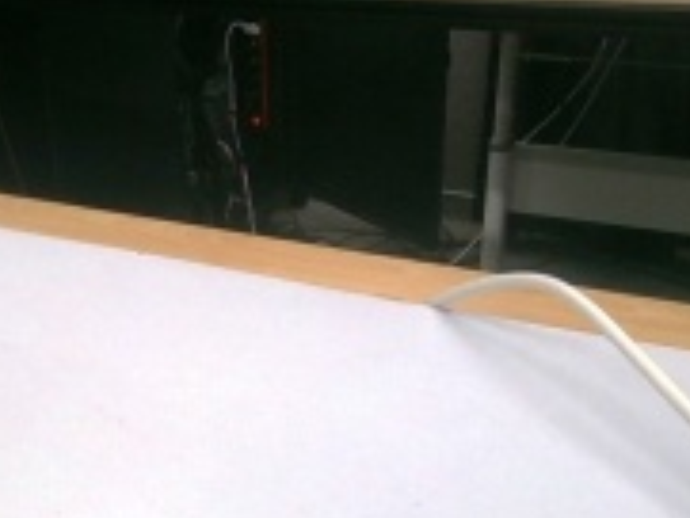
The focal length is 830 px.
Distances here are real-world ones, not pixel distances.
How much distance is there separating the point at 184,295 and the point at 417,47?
5.103ft

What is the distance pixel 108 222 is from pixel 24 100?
3.606ft

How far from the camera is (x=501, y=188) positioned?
1.836 metres

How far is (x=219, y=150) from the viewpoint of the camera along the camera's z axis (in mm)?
2074

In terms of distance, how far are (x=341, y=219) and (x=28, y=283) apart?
189.5 centimetres

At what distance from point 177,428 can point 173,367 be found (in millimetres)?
51

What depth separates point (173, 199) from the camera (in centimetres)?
174.9

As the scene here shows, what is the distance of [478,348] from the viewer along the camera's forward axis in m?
0.439

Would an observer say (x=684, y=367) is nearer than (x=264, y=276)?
Yes

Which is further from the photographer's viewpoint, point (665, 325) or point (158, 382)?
point (665, 325)

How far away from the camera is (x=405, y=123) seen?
201.9 cm

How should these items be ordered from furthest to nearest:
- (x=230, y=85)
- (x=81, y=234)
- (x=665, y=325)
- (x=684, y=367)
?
(x=230, y=85)
(x=81, y=234)
(x=665, y=325)
(x=684, y=367)

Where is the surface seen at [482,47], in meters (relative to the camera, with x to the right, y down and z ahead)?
(0.321, -0.508, 2.009)

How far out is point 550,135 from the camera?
2.128m

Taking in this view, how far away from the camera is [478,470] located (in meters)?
0.349

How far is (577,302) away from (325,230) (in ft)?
6.301

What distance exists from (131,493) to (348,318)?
6.96 inches

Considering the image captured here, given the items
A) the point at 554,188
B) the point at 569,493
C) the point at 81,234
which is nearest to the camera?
the point at 569,493

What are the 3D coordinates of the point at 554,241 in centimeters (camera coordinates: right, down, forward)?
(48.8, -4.5, 204.8)

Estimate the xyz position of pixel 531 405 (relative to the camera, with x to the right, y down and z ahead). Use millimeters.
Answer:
(82, 65, 393)

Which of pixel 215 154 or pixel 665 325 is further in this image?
pixel 215 154

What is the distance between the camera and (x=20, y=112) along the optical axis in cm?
154.8

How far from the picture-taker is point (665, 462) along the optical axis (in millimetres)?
360
